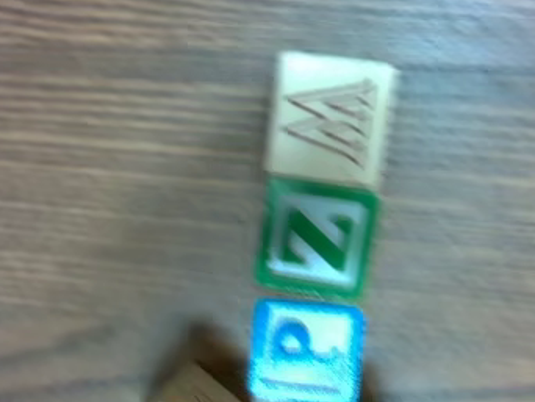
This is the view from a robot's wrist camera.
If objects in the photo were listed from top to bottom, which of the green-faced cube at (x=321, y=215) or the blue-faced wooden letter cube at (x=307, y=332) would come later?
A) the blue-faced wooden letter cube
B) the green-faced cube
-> A
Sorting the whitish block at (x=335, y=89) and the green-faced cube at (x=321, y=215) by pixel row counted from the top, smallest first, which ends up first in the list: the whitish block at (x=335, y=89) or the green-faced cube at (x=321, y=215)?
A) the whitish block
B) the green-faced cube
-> A
